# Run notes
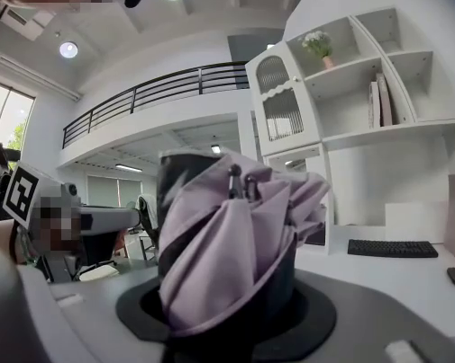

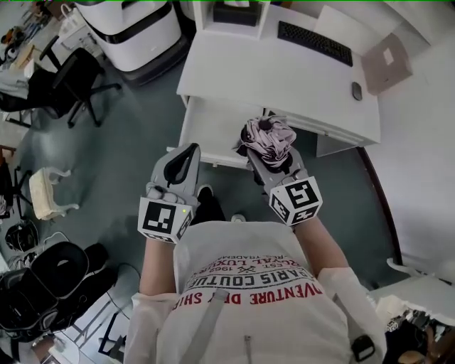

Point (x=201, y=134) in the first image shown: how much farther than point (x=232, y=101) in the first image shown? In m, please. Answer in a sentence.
The difference in camera distance, point (x=201, y=134) in the first image shown minus point (x=232, y=101) in the first image shown, is 1.28 meters.
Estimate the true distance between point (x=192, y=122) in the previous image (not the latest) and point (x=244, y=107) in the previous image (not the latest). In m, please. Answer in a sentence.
A straight line from point (x=192, y=122) in the previous image (not the latest) to point (x=244, y=107) in the previous image (not the latest) would be 0.90 meters long.
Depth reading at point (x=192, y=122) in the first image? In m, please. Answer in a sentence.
Relative to the camera, point (x=192, y=122) in the first image sits at a depth of 2.25 meters.
